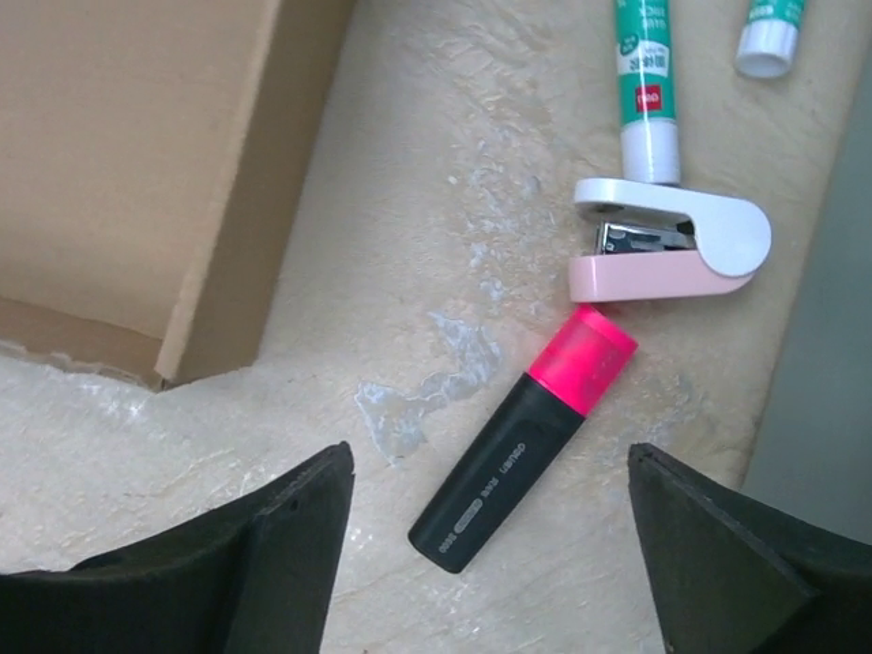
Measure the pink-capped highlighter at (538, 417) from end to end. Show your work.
True size ≈ 10.4 cm
Endpoints: (430, 559), (611, 322)
Size in pixels = √((611 − 430)² + (559 − 322)²) = 298 px
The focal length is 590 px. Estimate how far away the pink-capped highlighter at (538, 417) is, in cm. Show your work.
Depth = focal length × true size ÷ size in pixels = 590 × 10.4 ÷ 298 = 20.6 cm
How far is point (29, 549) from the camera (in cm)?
20.7
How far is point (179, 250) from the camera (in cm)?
20.4
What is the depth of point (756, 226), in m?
0.20
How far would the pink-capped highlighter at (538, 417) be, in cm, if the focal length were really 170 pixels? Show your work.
Depth = focal length × true size ÷ size in pixels = 170 × 10.4 ÷ 298 = 5.9 cm
